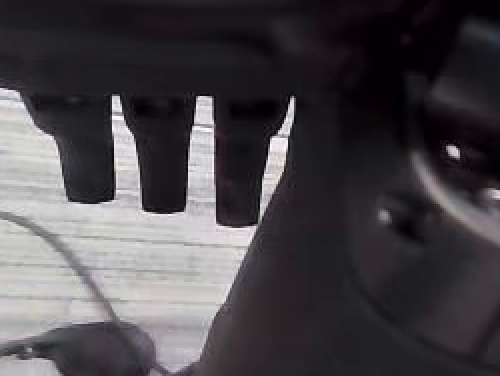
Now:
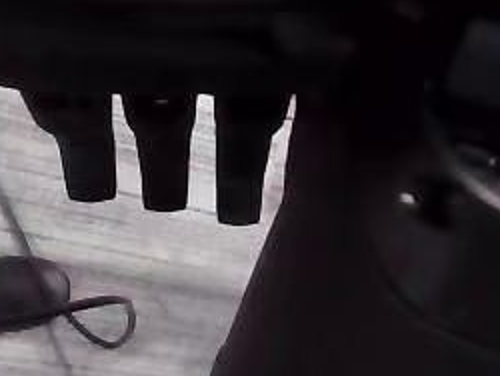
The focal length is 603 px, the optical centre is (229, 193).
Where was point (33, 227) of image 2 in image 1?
moved
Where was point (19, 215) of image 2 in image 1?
moved
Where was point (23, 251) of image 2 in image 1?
moved
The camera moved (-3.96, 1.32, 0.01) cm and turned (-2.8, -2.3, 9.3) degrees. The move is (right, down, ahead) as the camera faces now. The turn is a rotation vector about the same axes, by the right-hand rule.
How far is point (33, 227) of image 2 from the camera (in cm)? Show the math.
In image 1: it moved, so can't triangulate
Estimated depth ≈ 5.8 cm
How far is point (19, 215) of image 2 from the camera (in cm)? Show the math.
In image 1: it moved, so can't triangulate
Estimated depth ≈ 5.7 cm
